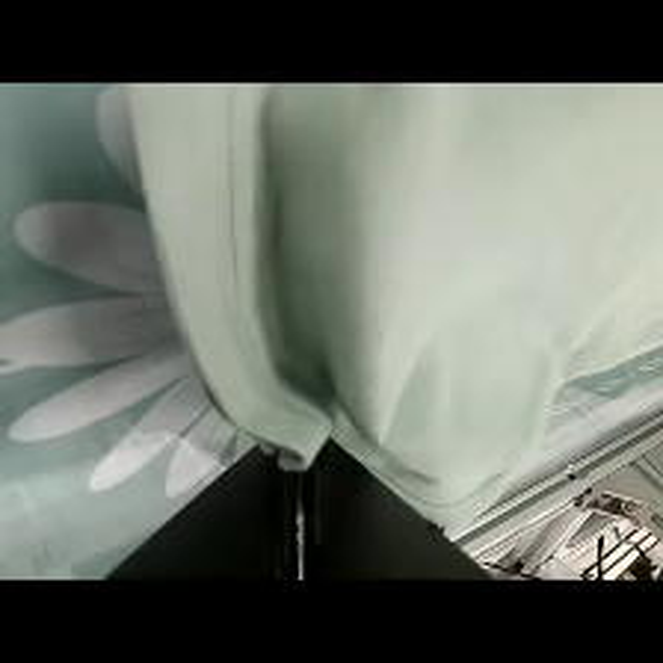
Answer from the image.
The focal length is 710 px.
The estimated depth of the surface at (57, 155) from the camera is 0.097 meters.
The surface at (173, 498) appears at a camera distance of 0.178 meters.
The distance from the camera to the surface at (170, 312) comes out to 0.130 meters.
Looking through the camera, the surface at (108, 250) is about 0.113 meters away.
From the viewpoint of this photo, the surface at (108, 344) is 0.128 meters away.
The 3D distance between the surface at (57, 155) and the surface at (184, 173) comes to 0.020 meters.
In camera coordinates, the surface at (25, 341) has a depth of 0.117 meters.
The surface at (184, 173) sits 0.110 meters from the camera.
